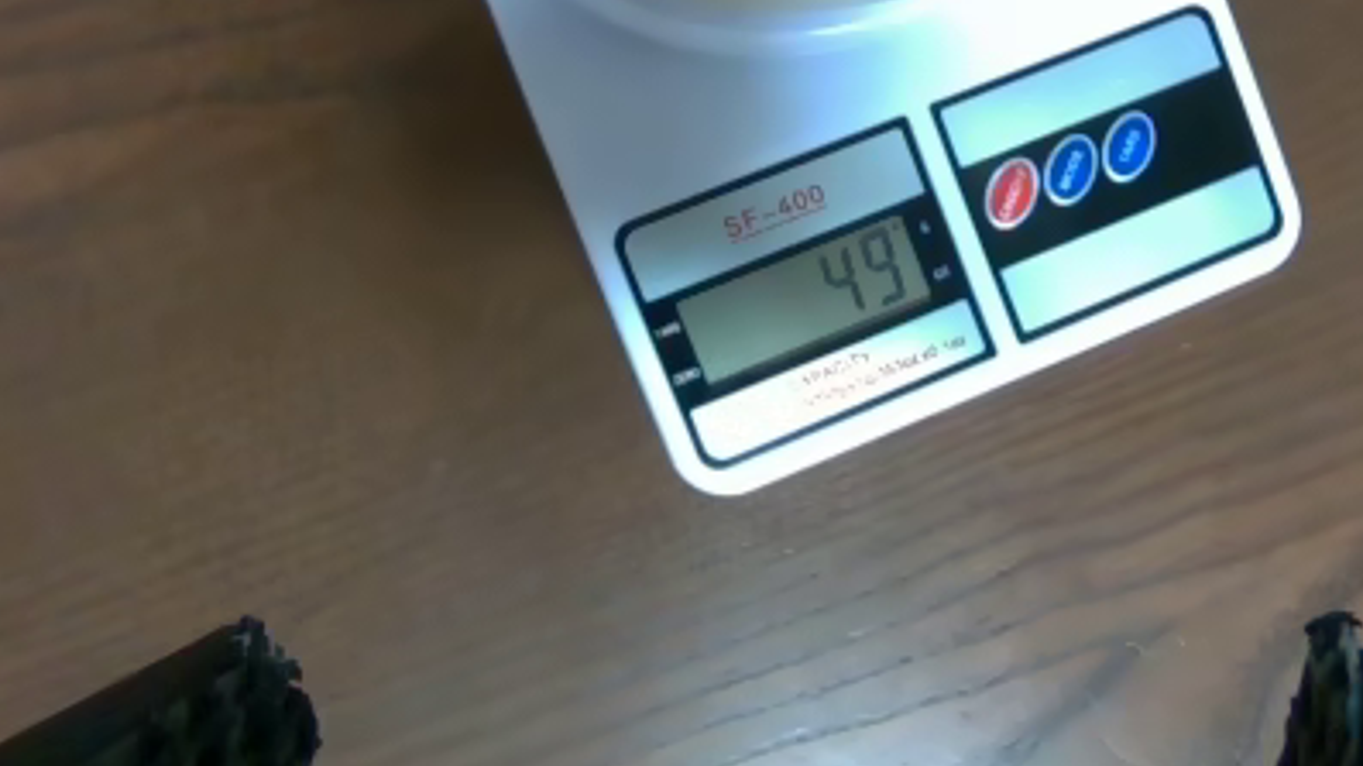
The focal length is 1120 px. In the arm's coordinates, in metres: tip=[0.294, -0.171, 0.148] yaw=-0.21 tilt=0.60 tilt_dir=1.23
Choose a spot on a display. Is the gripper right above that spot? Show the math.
Display: at (839, 283)
Where the gripper would land: (735, 557)
Offset right in the image ≈ 0.021 m
Offset up in the image ≈ 0.061 m
Image right, in the arm's axes = (cos(yaw), sin(yaw)) = (cos(-0.21), sin(-0.21)) = (0.978, -0.208)
Image up, in the arm's axes = (-sin(yaw), cos(yaw)) = (0.208, 0.978)
Move = offset right × image right + offset up × image up = 0.021 × (0.978, -0.208) + 0.061 × (0.208, 0.978) = (0.033, 0.055) m
Goal = tip + move = (0.294, -0.171) + (0.033, 0.055) = (0.327, -0.116) m
Distance to move = √(0.033² + 0.055²) = 0.064 m
Lined up (within 0.02 m)? 0.064 ≥ 0.02, so no
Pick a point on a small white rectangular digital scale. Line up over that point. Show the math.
Small white rectangular digital scale: at (908, 194)
Where the gripper would land: (735, 557)
Offset right in the image ≈ 0.036 m
Offset up in the image ≈ 0.080 m
Image right, in the arm's axes = (cos(yaw), sin(yaw)) = (cos(-0.21), sin(-0.21)) = (0.978, -0.208)
Image up, in the arm's axes = (-sin(yaw), cos(yaw)) = (0.208, 0.978)
Move = offset right × image right + offset up × image up = 0.036 × (0.978, -0.208) + 0.080 × (0.208, 0.978) = (0.052, 0.071) m
Goal = tip + move = (0.294, -0.171) + (0.052, 0.071) = (0.346, -0.100) m
Distance to move = √(0.052² + 0.071²) = 0.088 m
Lined up to begin with (within 0.02 m)? 0.088 ≥ 0.02, so no
